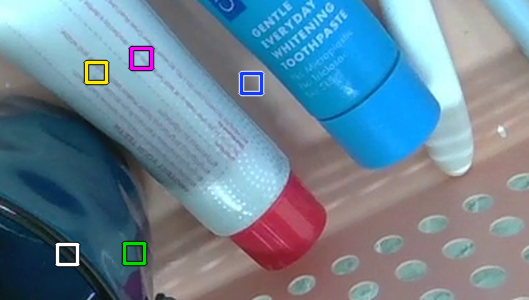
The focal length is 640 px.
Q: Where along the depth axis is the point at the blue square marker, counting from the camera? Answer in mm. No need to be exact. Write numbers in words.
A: One hundred ninety-nine millimetres.
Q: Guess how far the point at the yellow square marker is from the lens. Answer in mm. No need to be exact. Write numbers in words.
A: One hundred sixty-four millimetres.
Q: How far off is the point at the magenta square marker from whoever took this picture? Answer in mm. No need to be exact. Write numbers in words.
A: One hundred sixty-seven millimetres.
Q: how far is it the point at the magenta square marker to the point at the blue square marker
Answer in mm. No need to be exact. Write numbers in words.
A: Forty-two millimetres.
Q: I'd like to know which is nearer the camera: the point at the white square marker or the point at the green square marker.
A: The point at the white square marker.
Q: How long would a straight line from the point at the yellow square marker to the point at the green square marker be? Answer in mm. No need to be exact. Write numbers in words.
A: Fifty-three millimetres.
